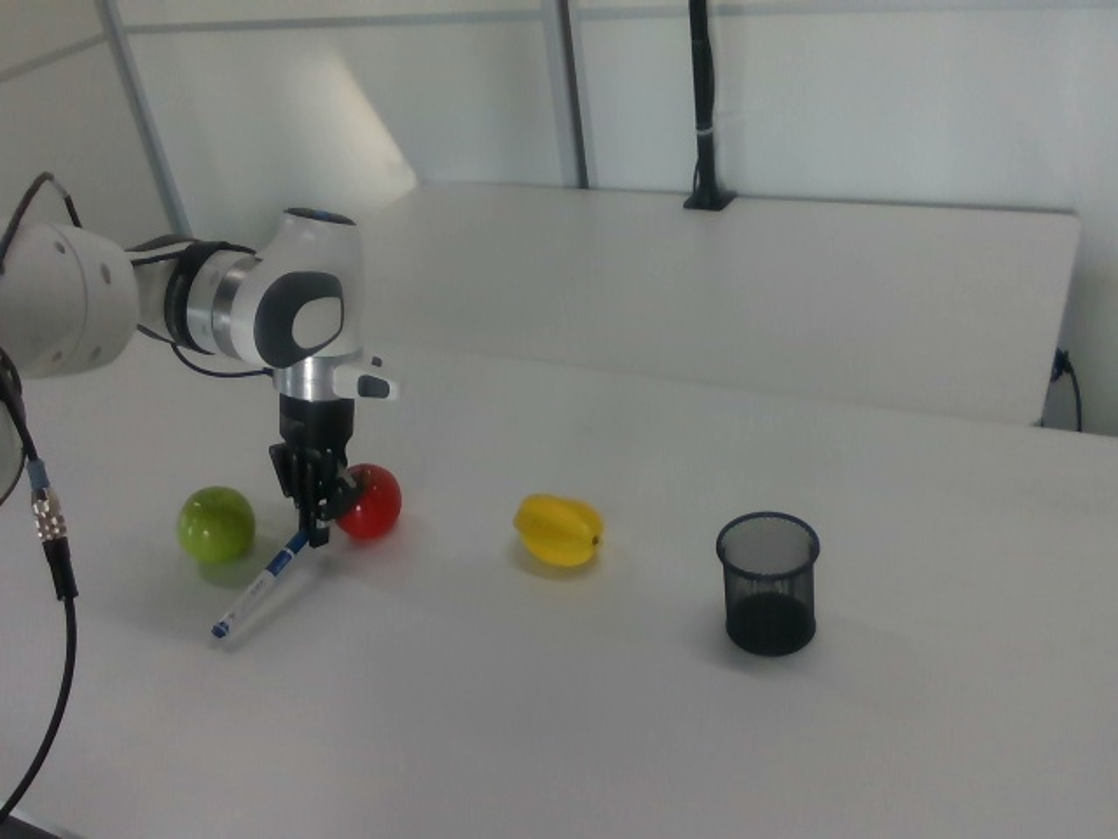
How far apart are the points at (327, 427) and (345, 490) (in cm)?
6.7
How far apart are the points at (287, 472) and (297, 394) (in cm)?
13.6
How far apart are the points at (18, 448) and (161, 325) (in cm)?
37.1
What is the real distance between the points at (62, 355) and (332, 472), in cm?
40.4
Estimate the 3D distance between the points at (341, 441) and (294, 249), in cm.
21.7
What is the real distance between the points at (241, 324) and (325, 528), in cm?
29.1
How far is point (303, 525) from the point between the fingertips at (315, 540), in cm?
2.3
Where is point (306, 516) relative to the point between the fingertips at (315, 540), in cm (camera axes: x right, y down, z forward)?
-0.7, -2.8, -1.0
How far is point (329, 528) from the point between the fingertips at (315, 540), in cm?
3.0
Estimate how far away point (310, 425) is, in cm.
106.5
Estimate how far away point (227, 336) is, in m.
0.939
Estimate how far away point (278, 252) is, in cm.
96.1
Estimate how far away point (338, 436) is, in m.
1.083
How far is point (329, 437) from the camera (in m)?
1.077
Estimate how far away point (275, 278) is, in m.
0.931
